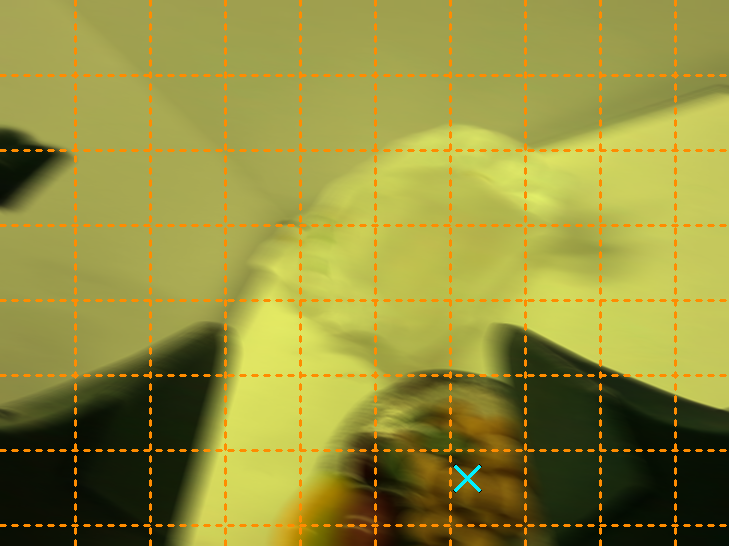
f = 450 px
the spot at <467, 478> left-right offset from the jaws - 80 millimeters right.
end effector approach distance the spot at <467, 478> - 21 millimeters.
